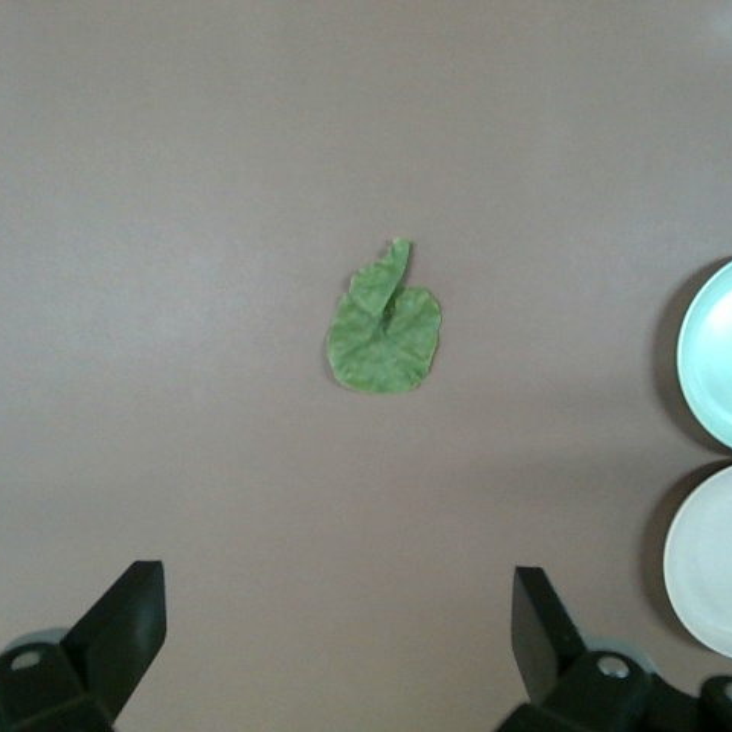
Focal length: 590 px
Question: What is the remaining forward travel for the fingers to reach the crinkled green lettuce leaf at (383,334), in millimetres?
Answer: 406mm

Question: Work out how far left or right the crinkled green lettuce leaf at (383,334) is from the claw. In millimetres, please.
Answer: Right by 16mm

Question: In the image, to point at the crinkled green lettuce leaf at (383,334), up or down for the end effector?
Answer: Up

